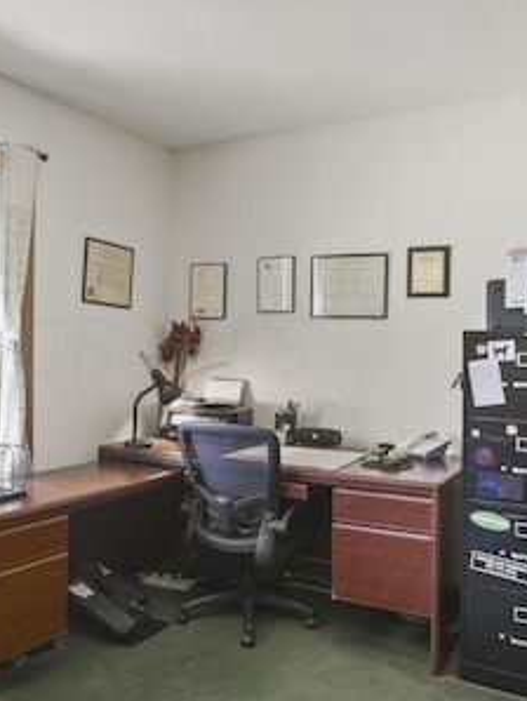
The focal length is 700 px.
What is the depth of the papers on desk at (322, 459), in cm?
332.6
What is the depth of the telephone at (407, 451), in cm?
318.6
